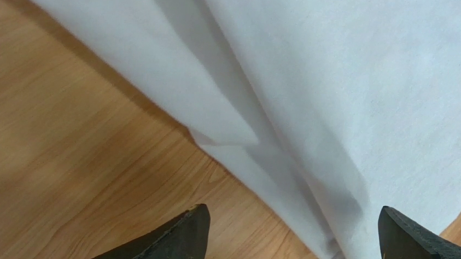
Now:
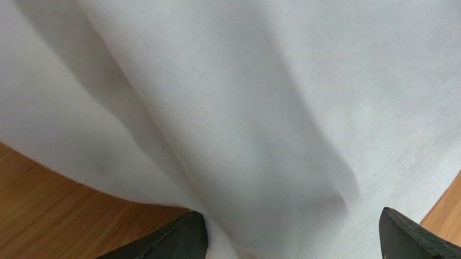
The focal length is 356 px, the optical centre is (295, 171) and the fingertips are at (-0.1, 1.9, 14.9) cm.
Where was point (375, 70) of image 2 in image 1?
[435, 19]
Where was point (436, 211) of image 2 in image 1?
out of view
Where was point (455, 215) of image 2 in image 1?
out of view
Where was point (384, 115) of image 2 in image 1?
[445, 63]
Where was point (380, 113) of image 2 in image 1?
[441, 61]
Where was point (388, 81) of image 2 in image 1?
[449, 30]
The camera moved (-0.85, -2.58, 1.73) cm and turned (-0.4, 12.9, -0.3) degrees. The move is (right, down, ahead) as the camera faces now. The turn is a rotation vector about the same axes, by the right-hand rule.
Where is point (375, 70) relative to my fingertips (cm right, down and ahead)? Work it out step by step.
In image 1: (435, 19)
Lens distortion: small
Without the rotation = (435, 19) rotated by (0.4, -12.9, 0.3) degrees = (350, 26)
Disparity in y = 26 - 70 = -44 px
Pixels from centre = 26 - 171 = -145 px
Depth = (focal length × move down - pixels from centre × move ahead) / disparity = (356 × (-2.58) - (-145) × 1.73) / (-44) = (-918.48 - (-250.85)) / (-44) = -667.63 / (-44) = 15.2 cm
Right of the camera = (x - centre x) × depth / focal length = (375 - 295) × 15.2 / 356 = 3.4 cm
Down from the camera = (y - centre y) × depth / focal length = (70 - 171) × 15.2 / 356 = -4.3 cm
Offset = (right, down, depth) - fingertips = (3.4, -4.3, 15.2) - (-0.1, 1.9, 14.9) = (3.5, -6.2, 0.3) cm
Between the fingers? no
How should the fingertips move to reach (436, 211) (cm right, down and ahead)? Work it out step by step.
In image 1: out of view, so can't triangulate
Depth by eye ≈ 30.2 cm
Right of the camera = (x - centre x) × depth / focal length = (436 - 295) × 30.2 / 356 = 12.0 cm
Down from the camera = (y - centre y) × depth / focal length = (211 - 171) × 30.2 / 356 = 3.4 cm
Offset = (right, down, depth) - fingertips = (12.0, 3.4, 30.2) - (-0.1, 1.9, 14.9) = (12.1, 1.5, 15.3) cm
Between the fingers? no
